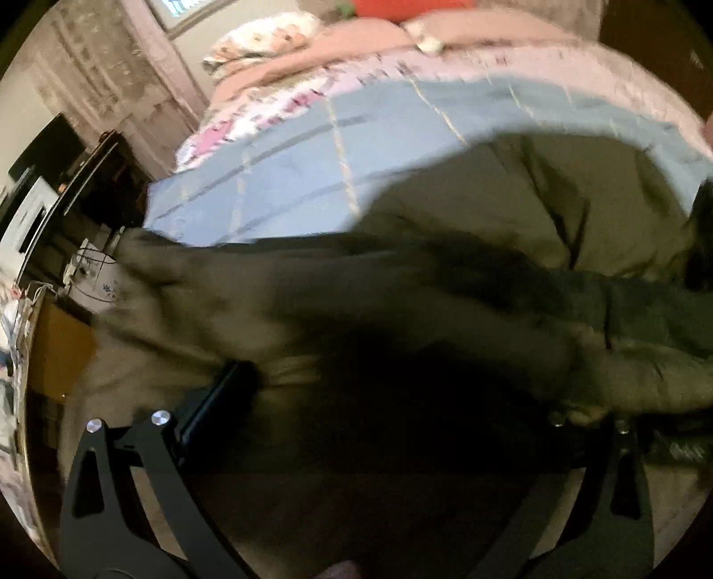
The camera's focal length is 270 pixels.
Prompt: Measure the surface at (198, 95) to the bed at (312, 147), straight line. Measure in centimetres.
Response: 108.0 centimeters.

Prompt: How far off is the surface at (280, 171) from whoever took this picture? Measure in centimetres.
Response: 35.3 centimeters.

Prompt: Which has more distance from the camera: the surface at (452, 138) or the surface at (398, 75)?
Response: The surface at (398, 75).

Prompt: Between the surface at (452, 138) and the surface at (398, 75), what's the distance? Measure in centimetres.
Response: 30.5 centimeters.

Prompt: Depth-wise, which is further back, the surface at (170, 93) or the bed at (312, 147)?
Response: The surface at (170, 93).

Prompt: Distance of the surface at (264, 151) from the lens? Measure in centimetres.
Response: 40.3 centimeters.

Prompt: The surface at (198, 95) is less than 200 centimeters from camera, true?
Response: Yes.

